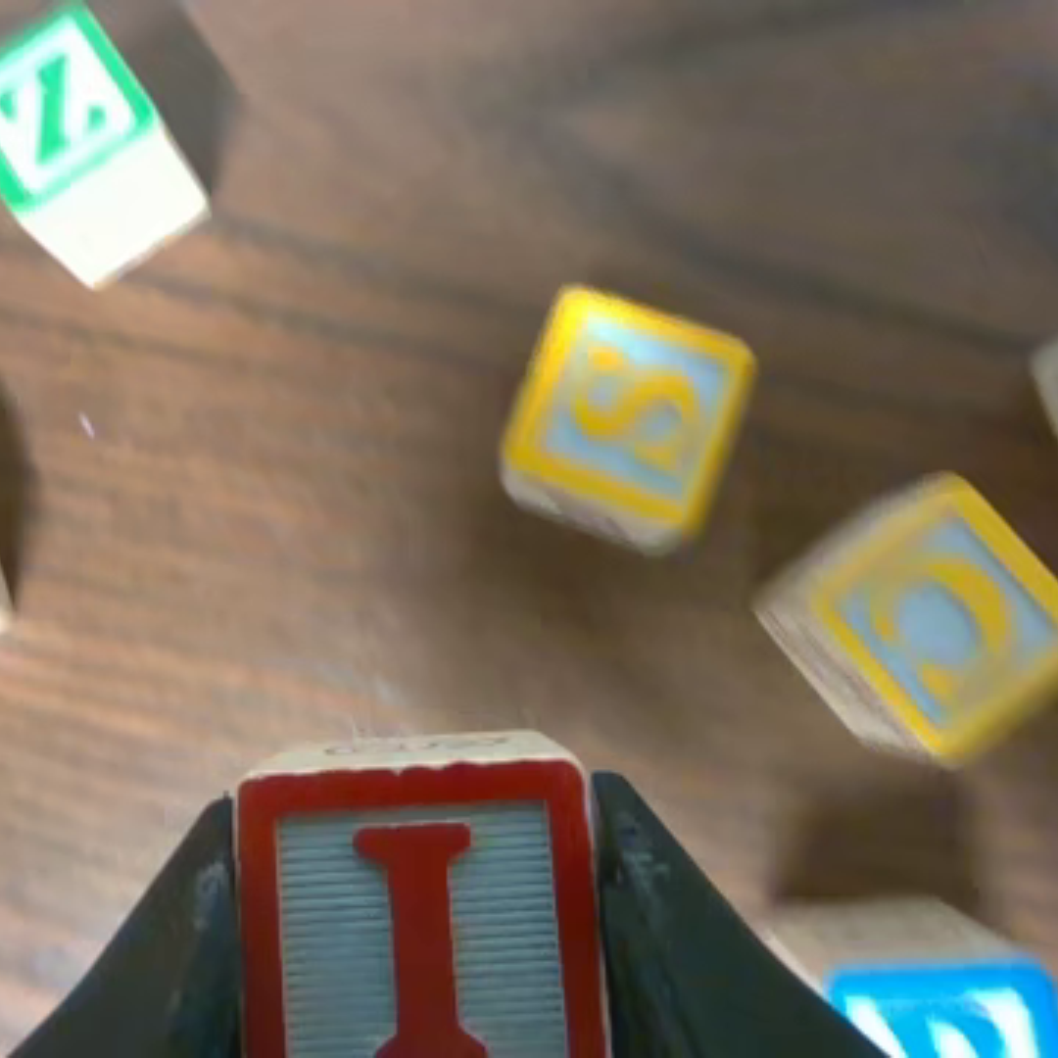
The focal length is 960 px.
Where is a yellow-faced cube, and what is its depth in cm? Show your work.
Pixel: (639, 386)
Opposite edges: (525, 385), (727, 458)
Size in pixels = sqrt((727 - 525)^2 + (458 - 385)^2) = 215 px
Real size ≈ 3.2 cm
Depth = focal length * real size / size in pixels = 960 * 3.2 / 215 = 14.3 cm
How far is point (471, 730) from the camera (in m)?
0.168
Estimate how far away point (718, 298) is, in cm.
17.4
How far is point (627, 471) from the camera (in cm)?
14.2
